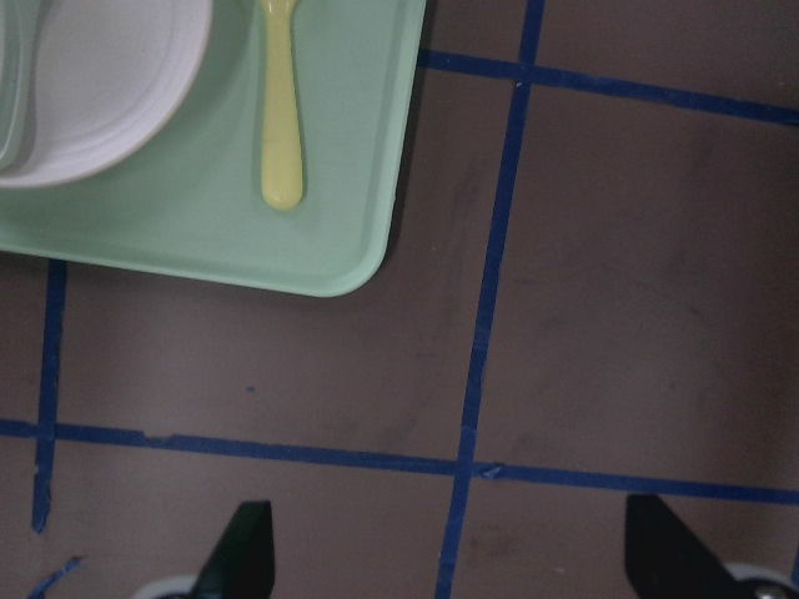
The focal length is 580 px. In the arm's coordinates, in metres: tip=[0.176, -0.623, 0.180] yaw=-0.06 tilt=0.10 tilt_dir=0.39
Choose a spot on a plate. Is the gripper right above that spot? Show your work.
Plate: at (117, 63)
Going straight down, the gripper lands at: (397, 381)
Error right in the picture ≈ -0.144 m
Error up in the picture ≈ 0.178 m
Picture right, in the arm's axes = (cos(yaw), sin(yaw)) = (cos(-0.06), sin(-0.06)) = (0.998, -0.060)
Picture up, in the arm's axes = (-sin(yaw), cos(yaw)) = (0.060, 0.998)
Move = error right * picture right + error up * picture up = -0.144 * (0.998, -0.060) + 0.178 * (0.060, 0.998) = (-0.133, 0.186) m
New position = tip + move = (0.176, -0.623) + (-0.133, 0.186) = (0.043, -0.437) m
Distance to move = sqrt((-0.133)^2 + 0.186^2) = 0.229 m
Lined up (within 0.02 m)? 0.229 >= 0.02, so no
